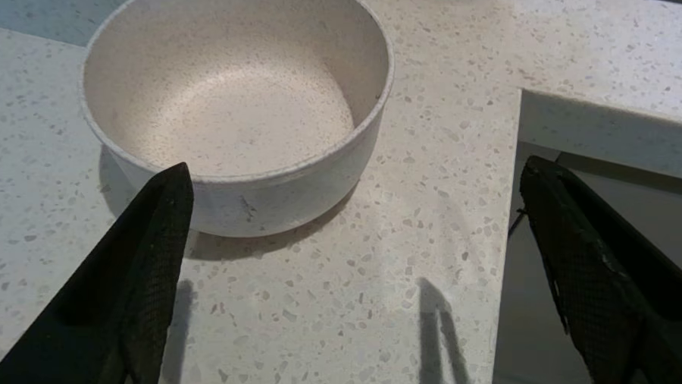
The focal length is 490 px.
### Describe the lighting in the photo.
The lighting is uneven, with soft shadows on the speckled surface.

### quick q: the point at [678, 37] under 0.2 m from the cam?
no

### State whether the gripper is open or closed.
The gripper is open.

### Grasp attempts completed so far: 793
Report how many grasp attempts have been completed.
793 grasp attempts have been completed so far.

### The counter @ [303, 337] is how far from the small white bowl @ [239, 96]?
0.116 m

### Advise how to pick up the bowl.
Grasp it gently by the rim.

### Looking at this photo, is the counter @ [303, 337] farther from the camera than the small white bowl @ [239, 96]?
no

